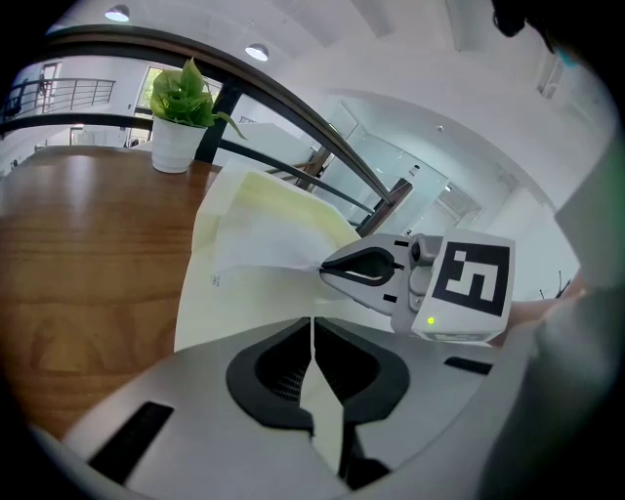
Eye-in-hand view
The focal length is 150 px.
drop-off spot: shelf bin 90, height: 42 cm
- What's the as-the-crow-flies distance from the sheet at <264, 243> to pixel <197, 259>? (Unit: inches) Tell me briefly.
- Looks like 3.8 inches.
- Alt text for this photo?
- Two grippers work with pale paper on a wooden table beside a railing, with a potted plant nearby.
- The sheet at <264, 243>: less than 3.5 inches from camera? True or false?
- False.
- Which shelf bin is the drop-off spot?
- Shelf bin 90.
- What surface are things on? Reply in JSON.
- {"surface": "brown wooden table"}
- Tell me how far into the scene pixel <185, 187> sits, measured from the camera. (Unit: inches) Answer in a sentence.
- That's 8.1 inches.
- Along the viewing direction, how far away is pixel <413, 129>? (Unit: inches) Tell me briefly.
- Maybe 88.0 inches.
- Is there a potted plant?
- Yes, there is a leafy green plant in a pot.
